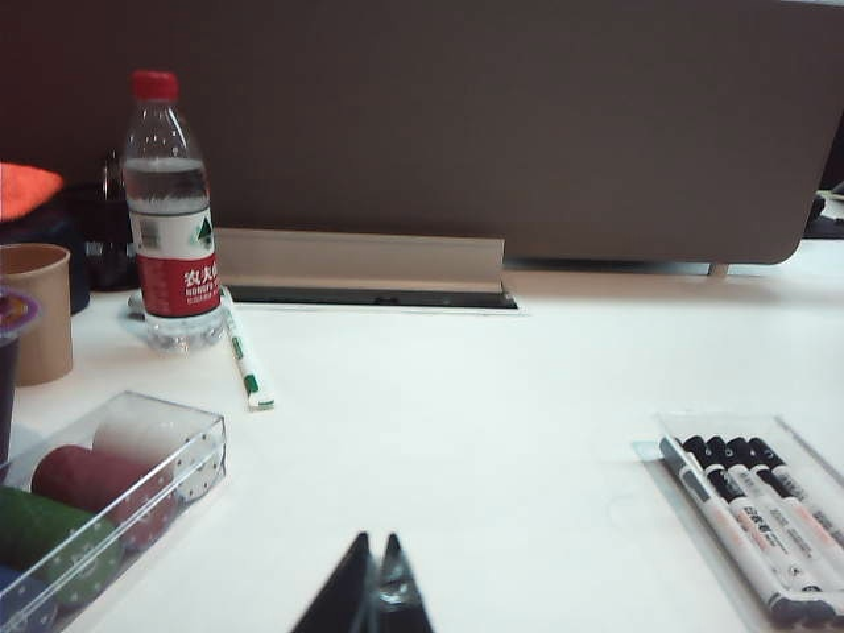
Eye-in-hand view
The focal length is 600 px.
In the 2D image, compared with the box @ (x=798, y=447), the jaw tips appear lower.
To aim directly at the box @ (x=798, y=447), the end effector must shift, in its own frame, down.
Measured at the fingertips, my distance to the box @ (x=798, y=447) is 421 mm.
